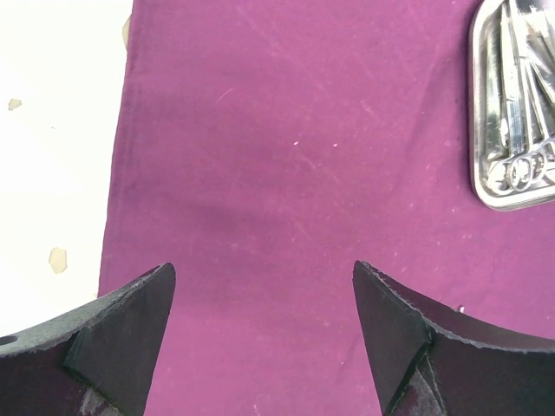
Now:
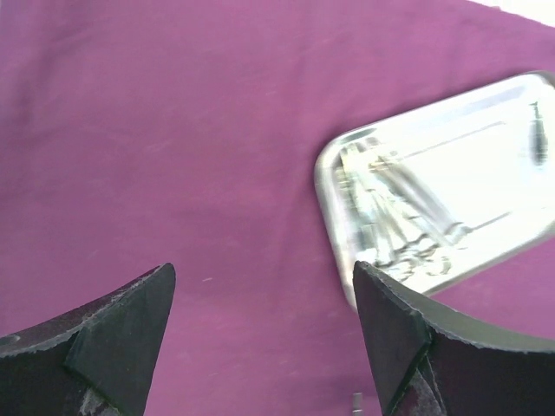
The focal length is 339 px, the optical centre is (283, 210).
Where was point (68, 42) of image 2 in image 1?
out of view
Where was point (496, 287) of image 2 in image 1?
out of view
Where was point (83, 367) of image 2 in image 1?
on the gripper
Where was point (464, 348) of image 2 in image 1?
on the gripper
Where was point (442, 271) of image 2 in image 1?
out of view
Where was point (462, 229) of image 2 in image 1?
out of view
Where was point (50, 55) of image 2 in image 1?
out of view
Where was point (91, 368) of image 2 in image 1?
on the gripper
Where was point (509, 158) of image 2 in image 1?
out of view
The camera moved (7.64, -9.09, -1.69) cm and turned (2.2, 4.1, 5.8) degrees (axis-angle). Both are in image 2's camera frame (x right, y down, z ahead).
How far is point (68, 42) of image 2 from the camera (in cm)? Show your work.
In image 1: out of view, so can't triangulate
Depth by eye: about 20.5 cm
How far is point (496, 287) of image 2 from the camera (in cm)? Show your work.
In image 1: out of view, so can't triangulate
Depth by eye: about 34.4 cm
